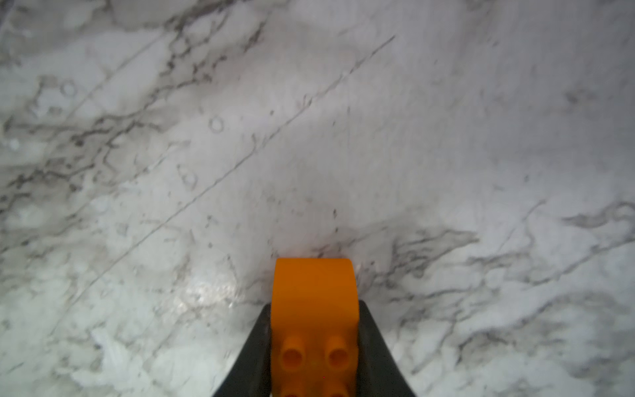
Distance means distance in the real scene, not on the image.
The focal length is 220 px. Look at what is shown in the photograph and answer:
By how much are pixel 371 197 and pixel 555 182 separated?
0.083 metres

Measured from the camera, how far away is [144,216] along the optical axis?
91 millimetres

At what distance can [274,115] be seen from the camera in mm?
88

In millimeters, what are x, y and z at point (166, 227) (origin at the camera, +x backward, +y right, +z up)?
(-92, -59, -14)

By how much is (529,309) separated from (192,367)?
0.163 meters

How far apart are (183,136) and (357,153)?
6.9 centimetres

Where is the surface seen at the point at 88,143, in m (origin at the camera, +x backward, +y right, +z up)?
(-0.086, -0.085, 0.017)

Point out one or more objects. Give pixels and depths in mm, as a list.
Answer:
- orange brick (315, 285): 81 mm

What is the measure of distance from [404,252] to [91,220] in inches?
5.23

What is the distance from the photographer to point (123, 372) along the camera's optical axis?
10.2cm

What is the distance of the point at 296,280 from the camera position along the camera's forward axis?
0.267 feet

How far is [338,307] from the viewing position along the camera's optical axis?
3.04 inches

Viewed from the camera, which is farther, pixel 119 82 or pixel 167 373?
pixel 167 373

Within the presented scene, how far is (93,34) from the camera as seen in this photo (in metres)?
0.080

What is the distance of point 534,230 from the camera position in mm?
101

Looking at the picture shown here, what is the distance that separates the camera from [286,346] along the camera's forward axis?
0.072 m
